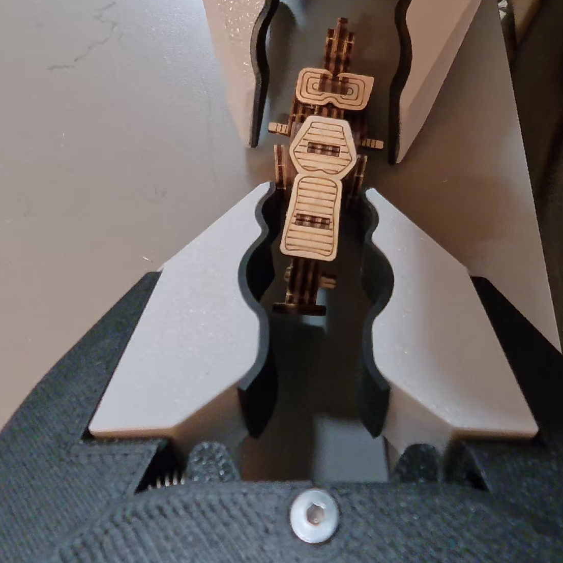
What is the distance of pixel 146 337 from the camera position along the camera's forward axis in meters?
0.084

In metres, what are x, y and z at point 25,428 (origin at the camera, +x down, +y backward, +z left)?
(0.022, -0.071, 0.039)

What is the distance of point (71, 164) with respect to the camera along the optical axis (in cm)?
15.6

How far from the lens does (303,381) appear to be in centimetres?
14.4

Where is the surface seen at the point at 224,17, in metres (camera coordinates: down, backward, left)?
(-0.080, -0.117, 0.017)

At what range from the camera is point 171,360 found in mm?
79

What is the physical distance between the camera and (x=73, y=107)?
158 mm

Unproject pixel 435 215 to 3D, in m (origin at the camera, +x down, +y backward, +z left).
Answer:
(-0.026, -0.148, -0.059)

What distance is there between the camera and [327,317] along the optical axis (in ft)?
0.479

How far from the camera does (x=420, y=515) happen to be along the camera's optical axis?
0.172ft

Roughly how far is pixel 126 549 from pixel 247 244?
0.067 meters

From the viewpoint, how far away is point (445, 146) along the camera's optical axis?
5.92 inches

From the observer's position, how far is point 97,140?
0.513ft
